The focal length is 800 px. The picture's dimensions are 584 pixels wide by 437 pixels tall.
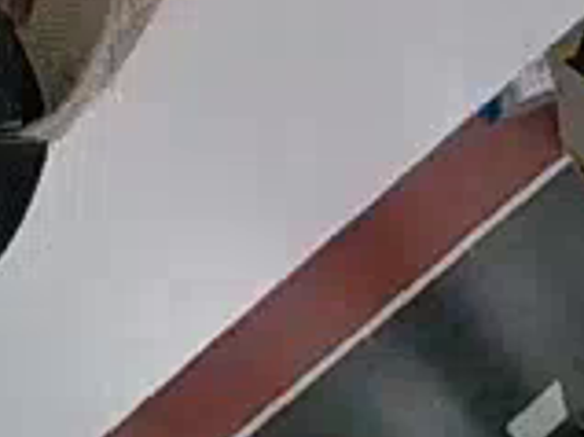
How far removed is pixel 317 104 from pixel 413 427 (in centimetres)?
434.2

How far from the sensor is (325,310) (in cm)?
268.9

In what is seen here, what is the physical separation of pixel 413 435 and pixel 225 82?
4541 mm

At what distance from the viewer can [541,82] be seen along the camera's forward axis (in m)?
2.062

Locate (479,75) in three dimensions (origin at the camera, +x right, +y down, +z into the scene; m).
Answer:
(0.111, -0.085, 0.465)

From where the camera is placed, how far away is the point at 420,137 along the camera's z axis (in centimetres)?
47.6

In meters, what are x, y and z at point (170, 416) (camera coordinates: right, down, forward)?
(-0.375, 0.609, 2.572)

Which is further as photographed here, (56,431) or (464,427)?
(464,427)

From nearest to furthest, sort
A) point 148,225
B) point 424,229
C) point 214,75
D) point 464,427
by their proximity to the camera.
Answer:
point 214,75 → point 148,225 → point 424,229 → point 464,427

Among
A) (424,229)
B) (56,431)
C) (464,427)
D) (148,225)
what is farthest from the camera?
(464,427)

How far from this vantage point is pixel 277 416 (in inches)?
123.77

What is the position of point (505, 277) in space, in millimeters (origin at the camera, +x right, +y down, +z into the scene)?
(964, 259, 3630)

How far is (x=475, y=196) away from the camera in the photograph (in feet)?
9.050

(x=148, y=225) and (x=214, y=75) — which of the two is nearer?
(x=214, y=75)

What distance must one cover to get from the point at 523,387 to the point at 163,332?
547.4 cm

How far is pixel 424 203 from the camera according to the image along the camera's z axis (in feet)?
8.394

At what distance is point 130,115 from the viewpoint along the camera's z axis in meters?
0.324

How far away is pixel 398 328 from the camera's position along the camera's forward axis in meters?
3.269

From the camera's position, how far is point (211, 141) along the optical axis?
0.366 meters

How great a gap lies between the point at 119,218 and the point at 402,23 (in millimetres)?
164

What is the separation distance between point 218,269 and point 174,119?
0.423 feet

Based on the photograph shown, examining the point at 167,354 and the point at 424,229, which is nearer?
the point at 167,354

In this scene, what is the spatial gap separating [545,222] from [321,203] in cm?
315.7
